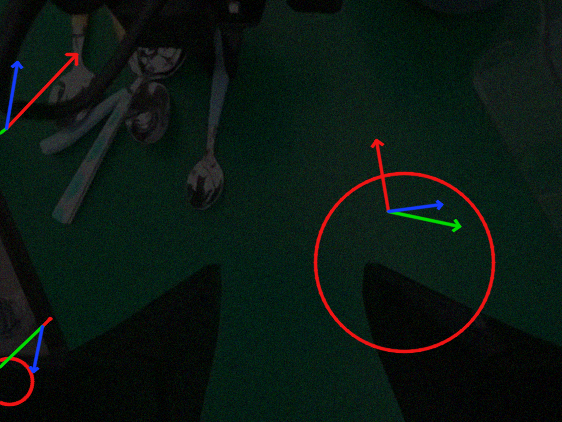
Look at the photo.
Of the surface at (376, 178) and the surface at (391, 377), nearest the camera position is the surface at (391, 377).
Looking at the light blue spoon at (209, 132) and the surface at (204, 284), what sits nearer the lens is the surface at (204, 284).
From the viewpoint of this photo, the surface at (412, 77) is 30 centimetres away.
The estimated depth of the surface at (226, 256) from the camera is 30 centimetres.
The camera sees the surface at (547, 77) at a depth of 30 centimetres.
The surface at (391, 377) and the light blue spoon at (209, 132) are 25 centimetres apart.
